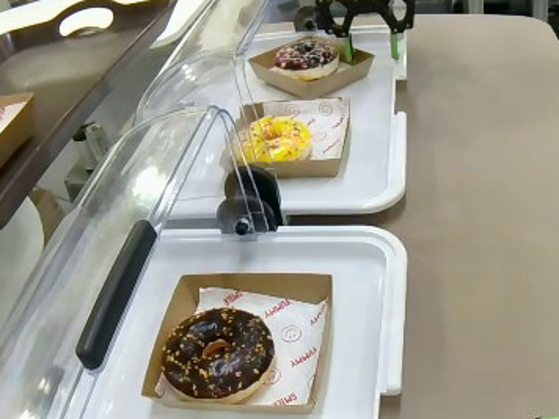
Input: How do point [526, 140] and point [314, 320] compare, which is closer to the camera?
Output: point [314, 320]
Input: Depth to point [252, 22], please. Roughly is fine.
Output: ~56 centimetres
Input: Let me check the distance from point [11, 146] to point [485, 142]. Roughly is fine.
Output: ~52 centimetres
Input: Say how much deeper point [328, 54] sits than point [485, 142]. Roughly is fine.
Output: ~16 centimetres
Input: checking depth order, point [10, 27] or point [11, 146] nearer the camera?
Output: point [11, 146]
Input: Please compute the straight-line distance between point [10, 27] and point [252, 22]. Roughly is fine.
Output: ~138 centimetres
